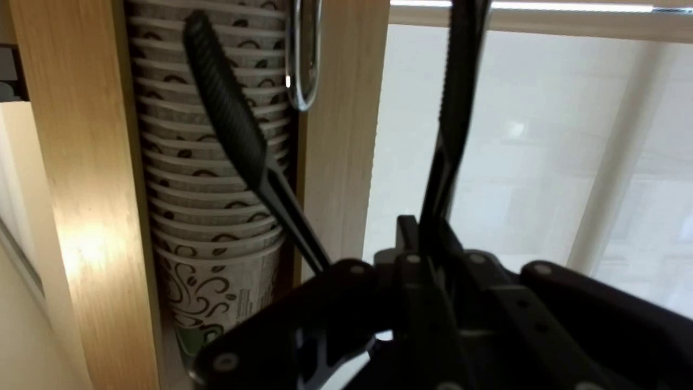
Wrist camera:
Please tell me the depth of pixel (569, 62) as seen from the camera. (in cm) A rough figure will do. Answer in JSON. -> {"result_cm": 62}
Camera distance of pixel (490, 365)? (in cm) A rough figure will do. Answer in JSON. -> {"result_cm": 9}
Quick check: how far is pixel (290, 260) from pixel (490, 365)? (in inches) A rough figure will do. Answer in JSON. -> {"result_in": 8}
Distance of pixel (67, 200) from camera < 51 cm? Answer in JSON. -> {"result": true}
